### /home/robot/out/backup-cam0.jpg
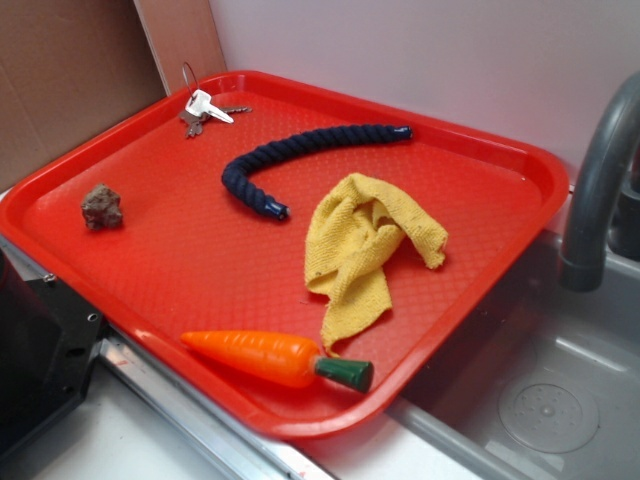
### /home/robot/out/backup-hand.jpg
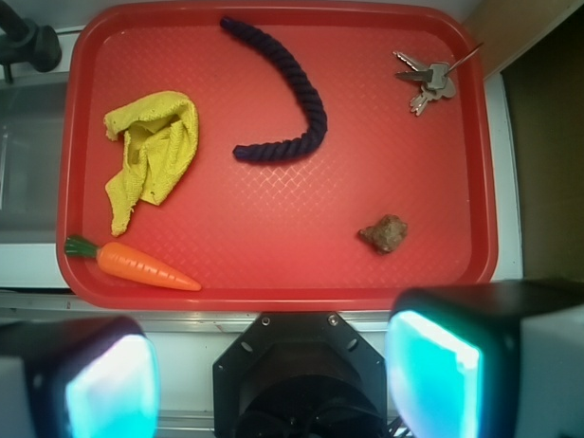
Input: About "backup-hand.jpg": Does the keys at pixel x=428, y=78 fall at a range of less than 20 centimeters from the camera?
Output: no
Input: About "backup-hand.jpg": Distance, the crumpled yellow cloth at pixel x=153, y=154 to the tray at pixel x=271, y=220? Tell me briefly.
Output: Just about 13.0 centimeters.
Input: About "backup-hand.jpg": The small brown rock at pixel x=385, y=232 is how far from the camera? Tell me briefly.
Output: 28.9 centimeters, roughly.
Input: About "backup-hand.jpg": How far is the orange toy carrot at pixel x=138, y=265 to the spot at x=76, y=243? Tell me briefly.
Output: Around 6.4 centimeters, point to point.
